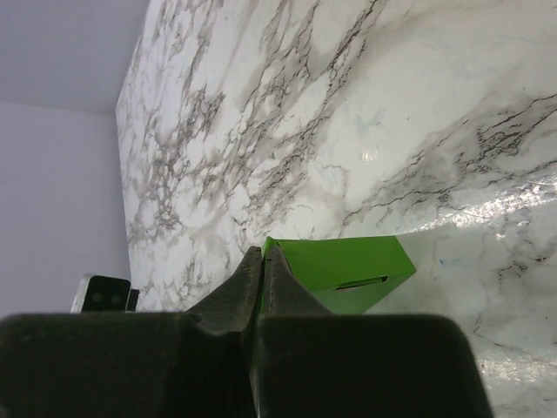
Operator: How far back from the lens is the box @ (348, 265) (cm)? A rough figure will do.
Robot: It's about 16 cm away.
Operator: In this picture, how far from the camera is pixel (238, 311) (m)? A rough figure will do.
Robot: The camera is 0.08 m from pixel (238, 311).
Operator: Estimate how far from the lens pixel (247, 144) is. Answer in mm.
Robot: Looks like 333 mm.
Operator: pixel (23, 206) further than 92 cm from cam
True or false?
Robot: false
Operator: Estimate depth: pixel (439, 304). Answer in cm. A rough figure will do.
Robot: About 18 cm.
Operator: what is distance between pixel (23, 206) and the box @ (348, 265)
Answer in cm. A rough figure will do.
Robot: approx 81 cm
